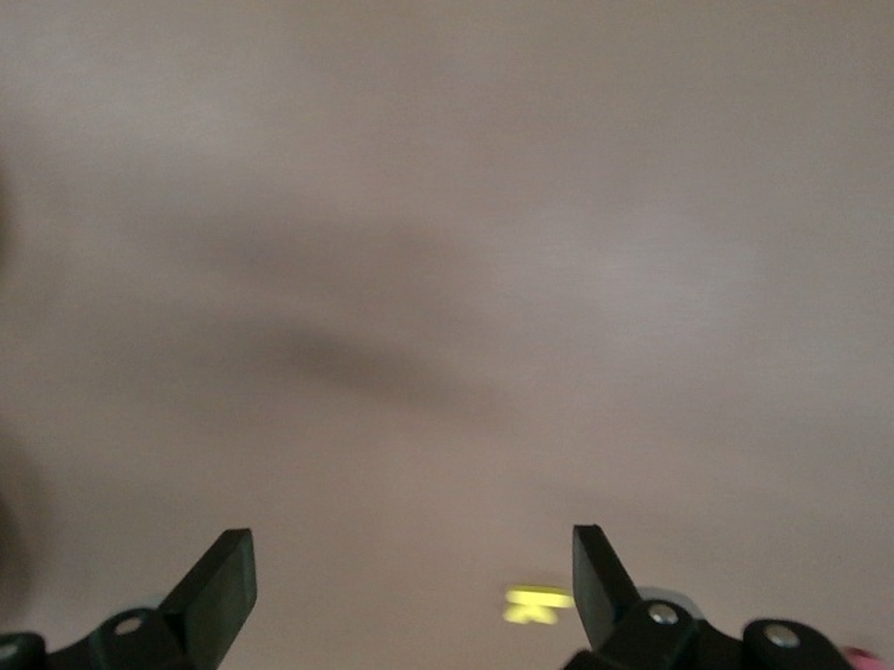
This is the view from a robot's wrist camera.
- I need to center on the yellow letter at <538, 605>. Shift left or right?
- To grasp the yellow letter at <538, 605>, the jaws have to slide right.
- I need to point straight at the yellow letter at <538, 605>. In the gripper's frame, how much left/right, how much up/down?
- In the gripper's frame, pointing the fingers straight at the yellow letter at <538, 605> calls for a shift of 67 millimeters right and 125 millimeters down.
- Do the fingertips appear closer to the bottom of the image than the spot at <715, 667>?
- No.
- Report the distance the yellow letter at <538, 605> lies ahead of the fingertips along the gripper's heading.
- The along-axis distance from the fingertips to the yellow letter at <538, 605> works out to 154 millimeters.
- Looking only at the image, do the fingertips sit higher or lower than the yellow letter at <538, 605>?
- The fingertips are higher in the image.
